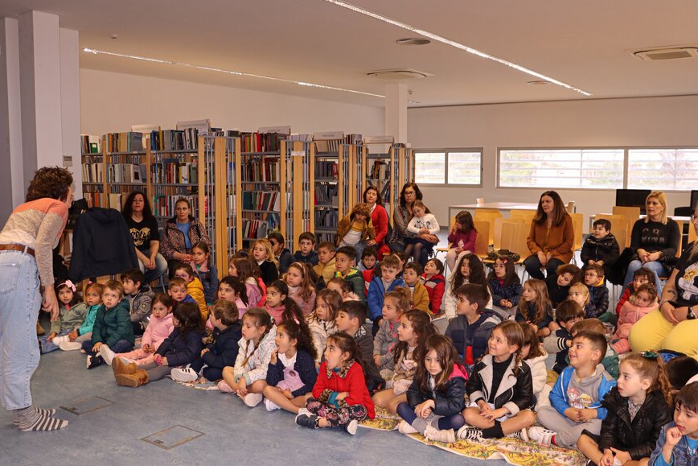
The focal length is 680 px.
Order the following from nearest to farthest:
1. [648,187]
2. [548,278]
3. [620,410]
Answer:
[620,410] < [548,278] < [648,187]

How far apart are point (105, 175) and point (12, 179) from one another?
2.82 metres

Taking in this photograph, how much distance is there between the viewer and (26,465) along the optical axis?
3.53 m

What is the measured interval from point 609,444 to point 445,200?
48.4ft

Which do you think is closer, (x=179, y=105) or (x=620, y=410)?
(x=620, y=410)

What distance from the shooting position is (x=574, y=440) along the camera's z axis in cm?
369

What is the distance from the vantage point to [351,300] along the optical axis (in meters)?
5.28

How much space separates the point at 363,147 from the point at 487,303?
223 inches

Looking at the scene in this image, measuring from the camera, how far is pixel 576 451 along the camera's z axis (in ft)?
12.1

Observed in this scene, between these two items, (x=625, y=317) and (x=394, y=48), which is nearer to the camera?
(x=625, y=317)

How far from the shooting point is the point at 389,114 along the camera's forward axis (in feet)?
42.4

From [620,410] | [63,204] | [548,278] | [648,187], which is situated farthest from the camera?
[648,187]

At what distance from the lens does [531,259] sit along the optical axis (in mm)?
7612

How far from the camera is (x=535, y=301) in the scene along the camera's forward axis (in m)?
5.69

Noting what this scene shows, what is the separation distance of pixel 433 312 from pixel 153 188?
4640 mm

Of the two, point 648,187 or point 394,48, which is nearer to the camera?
point 394,48

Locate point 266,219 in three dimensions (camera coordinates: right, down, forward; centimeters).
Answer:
(-118, -20, 971)

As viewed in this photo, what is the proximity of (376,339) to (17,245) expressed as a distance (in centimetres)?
253

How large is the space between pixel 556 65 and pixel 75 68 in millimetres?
7071

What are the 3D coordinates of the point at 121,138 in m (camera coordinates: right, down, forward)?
(-3.31, -1.37, 9.87)

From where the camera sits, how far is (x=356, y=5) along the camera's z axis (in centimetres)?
676

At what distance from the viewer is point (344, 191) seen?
33.5 feet

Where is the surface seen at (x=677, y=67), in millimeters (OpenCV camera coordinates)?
(5309, -2675, 10962)
